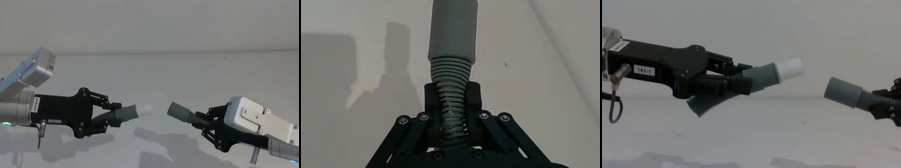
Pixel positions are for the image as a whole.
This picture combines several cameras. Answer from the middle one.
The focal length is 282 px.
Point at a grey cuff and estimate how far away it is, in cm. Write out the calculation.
Position in the image: (453, 27)
Edges: (431, 25), (476, 29)
Size in pixels = √((476 − 431)² + (29 − 25)²) = 45 px
Real size ≈ 2.8 cm
Depth = focal length × real size ÷ size in pixels = 282 × 2.8 ÷ 45 = 17.5 cm
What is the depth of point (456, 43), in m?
0.167
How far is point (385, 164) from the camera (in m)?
0.119
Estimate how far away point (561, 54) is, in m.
0.512
